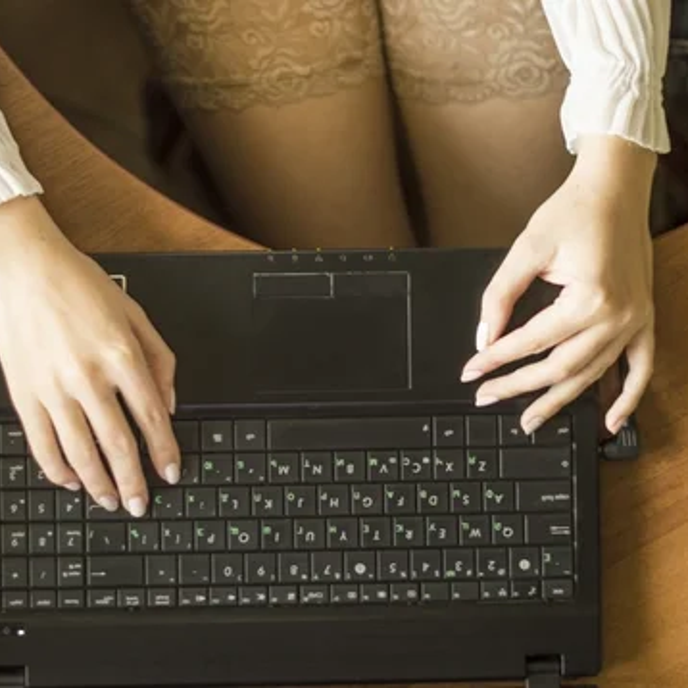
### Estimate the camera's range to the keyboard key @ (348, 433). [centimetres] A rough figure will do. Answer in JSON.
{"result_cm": 105}

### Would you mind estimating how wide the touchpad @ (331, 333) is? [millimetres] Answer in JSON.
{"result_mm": 91}

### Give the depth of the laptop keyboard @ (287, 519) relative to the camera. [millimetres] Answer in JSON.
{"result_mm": 1052}

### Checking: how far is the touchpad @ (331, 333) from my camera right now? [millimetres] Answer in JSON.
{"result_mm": 1062}

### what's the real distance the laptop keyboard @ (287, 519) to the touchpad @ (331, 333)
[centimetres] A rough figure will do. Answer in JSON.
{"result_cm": 11}

